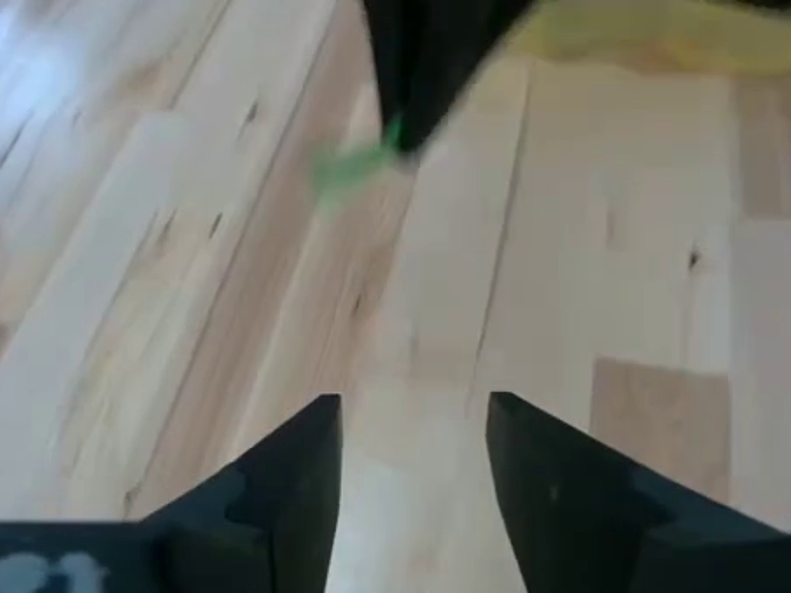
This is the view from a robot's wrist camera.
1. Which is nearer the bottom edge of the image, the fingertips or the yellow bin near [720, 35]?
The fingertips.
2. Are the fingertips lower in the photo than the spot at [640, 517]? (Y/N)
N.
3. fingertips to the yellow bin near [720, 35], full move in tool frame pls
Right 6.1 inches, then up 3.6 inches, then forward 7.9 inches.
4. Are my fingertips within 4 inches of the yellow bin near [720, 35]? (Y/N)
N.
